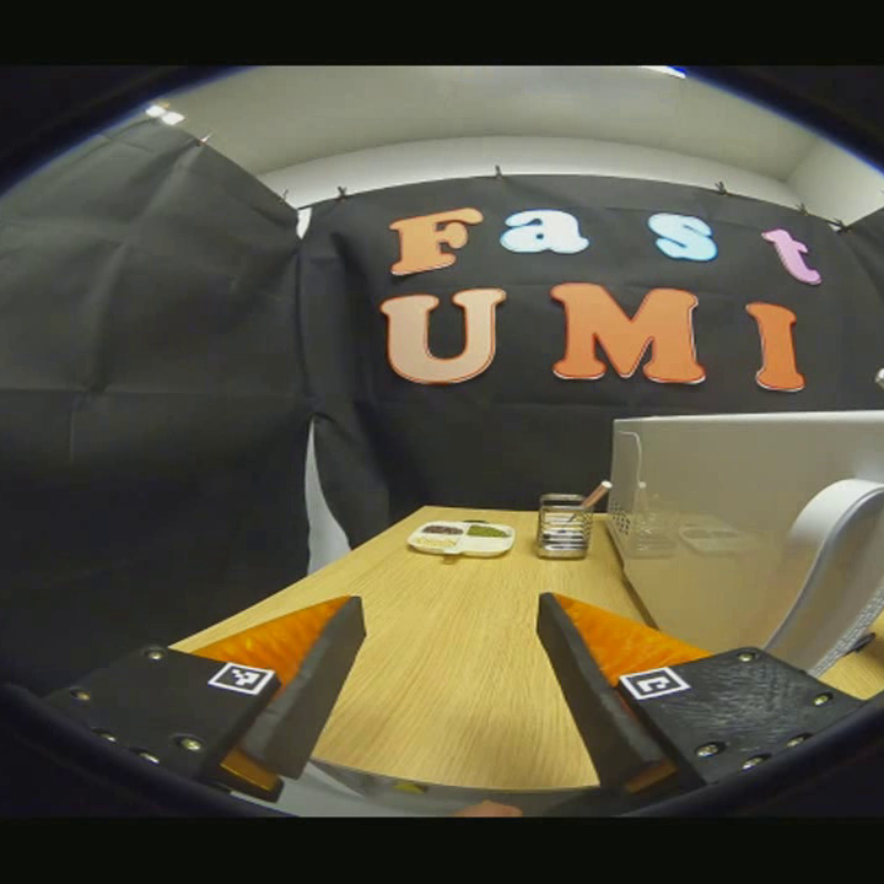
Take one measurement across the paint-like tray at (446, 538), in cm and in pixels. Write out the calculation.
Physical size ≈ 17.1 cm
Opposite edges: (410, 536), (513, 541)
Size in pixels = √((513 − 410)² + (541 − 536)²) = 103 px
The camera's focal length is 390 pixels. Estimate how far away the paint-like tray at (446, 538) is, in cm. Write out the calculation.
Distance = focal length × physical size / size in pixels = 390 × 17.1 / 103 = 64.7 cm
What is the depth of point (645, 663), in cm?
8.8
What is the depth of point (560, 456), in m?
0.91
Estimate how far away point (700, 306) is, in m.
0.76
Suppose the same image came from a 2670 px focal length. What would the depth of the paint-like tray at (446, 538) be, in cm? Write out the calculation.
Distance = focal length × physical size / size in pixels = 2670 × 17.1 / 103 = 443.3 cm
